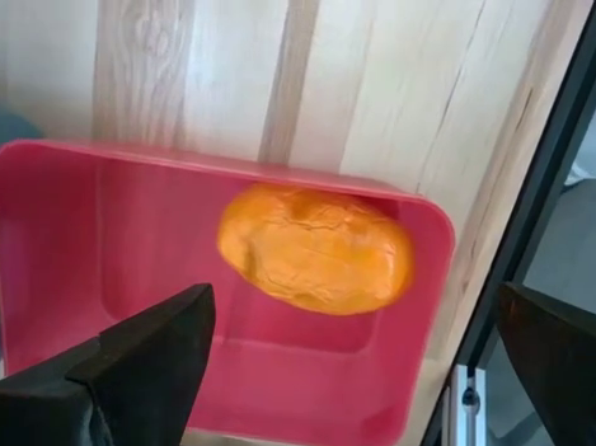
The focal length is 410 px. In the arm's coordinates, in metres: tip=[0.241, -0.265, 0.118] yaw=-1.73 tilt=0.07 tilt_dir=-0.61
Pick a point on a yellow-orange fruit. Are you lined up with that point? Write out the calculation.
Yellow-orange fruit: at (311, 245)
Spot straight below the gripper: (337, 234)
Offset right in the image ≈ -0.011 m
Offset up in the image ≈ -0.005 m
Image right, in the arm's axes = (cos(yaw), sin(yaw)) = (cos(-1.73), sin(-1.73)) = (-0.159, -0.987)
Image up, in the arm's axes = (-sin(yaw), cos(yaw)) = (0.987, -0.159)
Move = offset right × image right + offset up × image up = -0.011 × (-0.159, -0.987) + (-0.005) × (0.987, -0.159) = (-0.003, 0.012) m
Target = tip + move = (0.241, -0.265) + (-0.003, 0.012) = (0.238, -0.253) m
Distance to move = √((-0.003)² + 0.012²) = 0.012 m
Lined up (within 0.02 m)? 0.012 < 0.02, so yes
